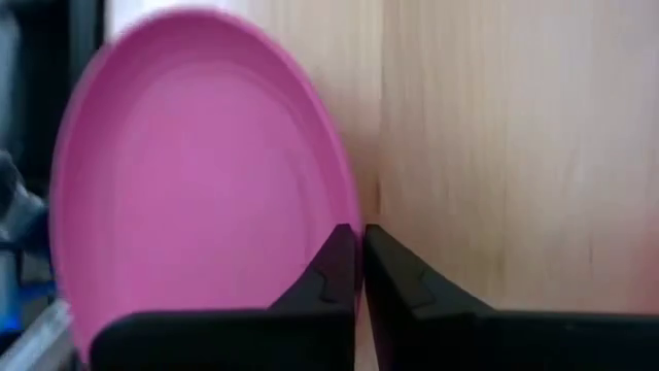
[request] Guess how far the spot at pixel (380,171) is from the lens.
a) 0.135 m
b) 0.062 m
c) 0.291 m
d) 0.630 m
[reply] a
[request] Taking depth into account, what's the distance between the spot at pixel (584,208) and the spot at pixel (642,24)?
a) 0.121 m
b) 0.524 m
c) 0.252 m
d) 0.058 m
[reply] d
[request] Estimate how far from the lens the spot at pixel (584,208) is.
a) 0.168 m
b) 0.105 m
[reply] b
